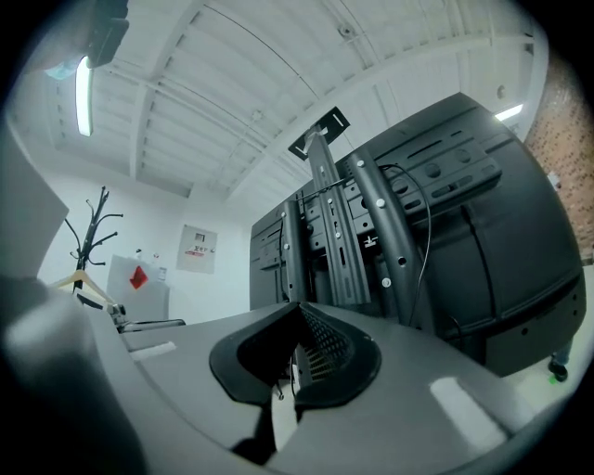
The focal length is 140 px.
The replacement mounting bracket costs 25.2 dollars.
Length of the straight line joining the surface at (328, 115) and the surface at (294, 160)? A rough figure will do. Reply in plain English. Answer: Close to 150 cm.
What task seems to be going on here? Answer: No clear task is visible
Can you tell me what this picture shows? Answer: It is a fisheye view of a white room with the back of a large black screen on a mount, a gray surface with a black-rimmed opening, and a coat rack in the background.
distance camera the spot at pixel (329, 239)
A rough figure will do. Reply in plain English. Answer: I'd say 29 cm.
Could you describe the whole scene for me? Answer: The back of a large black screen, held by a metal mount, rises behind a gray surface that has a black-rimmed opening in it. To the left, a dark coat rack stands near a white wall with a poster and a box-like object with a red mark. Overhead is a white ceiling with beams and bright lights, and a patch of brick wall shows at the right edge.
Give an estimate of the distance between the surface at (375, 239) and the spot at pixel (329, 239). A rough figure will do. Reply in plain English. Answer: Around 9 cm, point to point.
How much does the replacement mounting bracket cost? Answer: 25.2 dollars
